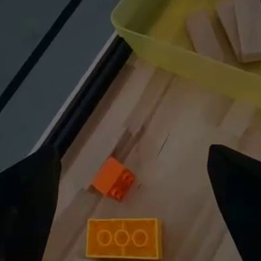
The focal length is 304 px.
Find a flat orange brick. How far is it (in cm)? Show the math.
Position in the image: (124, 239)
Edge pixels: (86, 239), (162, 239)
Span in pixels = 162 - 86 = 76 px
Real span ~ 6.7 cm
Depth = focal length * real span / span in pixels = 304 * 6.7 / 76 = 26.8 cm
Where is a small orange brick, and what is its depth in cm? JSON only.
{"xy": [114, 178], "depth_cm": 27.6}
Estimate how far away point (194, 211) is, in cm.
26.9
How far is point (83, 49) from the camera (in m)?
1.569
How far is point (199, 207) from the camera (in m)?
0.268
